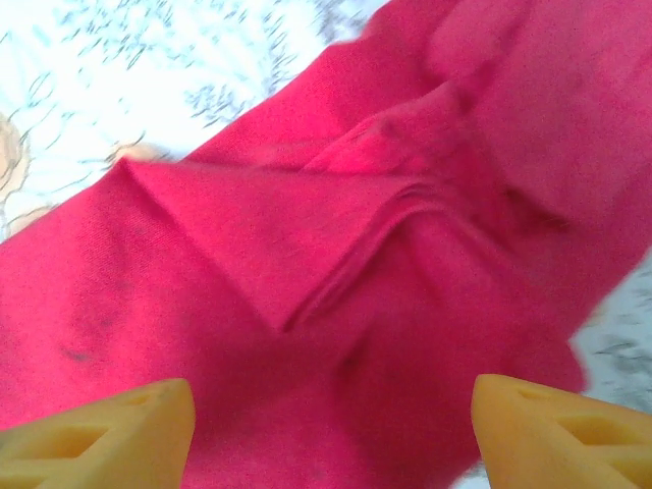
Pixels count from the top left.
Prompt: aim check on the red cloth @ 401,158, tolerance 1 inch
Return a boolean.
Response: false

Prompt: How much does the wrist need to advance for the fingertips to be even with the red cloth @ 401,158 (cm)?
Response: 5.7 centimetres

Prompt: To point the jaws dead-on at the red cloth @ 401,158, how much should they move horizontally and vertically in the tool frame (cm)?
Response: 2.3 centimetres right; 4.3 centimetres up

